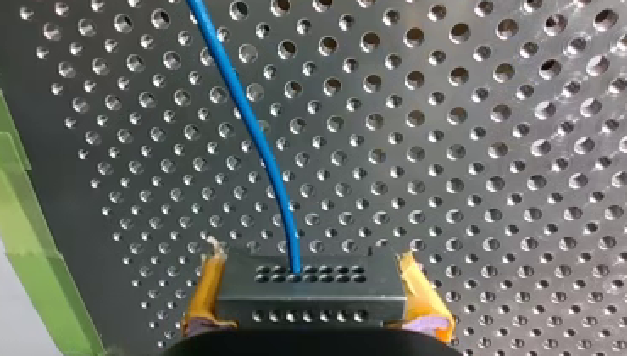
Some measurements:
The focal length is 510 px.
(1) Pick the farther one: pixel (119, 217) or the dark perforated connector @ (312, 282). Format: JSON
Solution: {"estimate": "pixel (119, 217)"}
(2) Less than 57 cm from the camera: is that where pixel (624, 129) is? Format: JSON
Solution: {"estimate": true}
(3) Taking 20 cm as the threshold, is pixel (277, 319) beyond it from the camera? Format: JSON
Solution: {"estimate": false}
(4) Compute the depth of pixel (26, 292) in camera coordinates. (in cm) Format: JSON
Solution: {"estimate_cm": 37.2}
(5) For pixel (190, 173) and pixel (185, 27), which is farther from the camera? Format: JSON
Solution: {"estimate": "pixel (190, 173)"}
